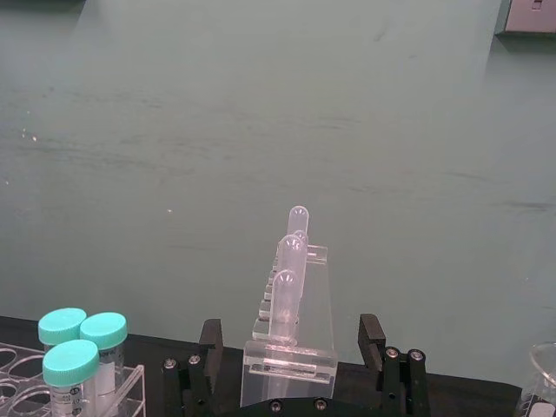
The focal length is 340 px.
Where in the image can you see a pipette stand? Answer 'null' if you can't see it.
(291, 360)
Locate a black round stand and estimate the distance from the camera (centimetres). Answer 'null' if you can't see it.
null
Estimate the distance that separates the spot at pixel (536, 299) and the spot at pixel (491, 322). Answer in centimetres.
Just about 10.8 cm.
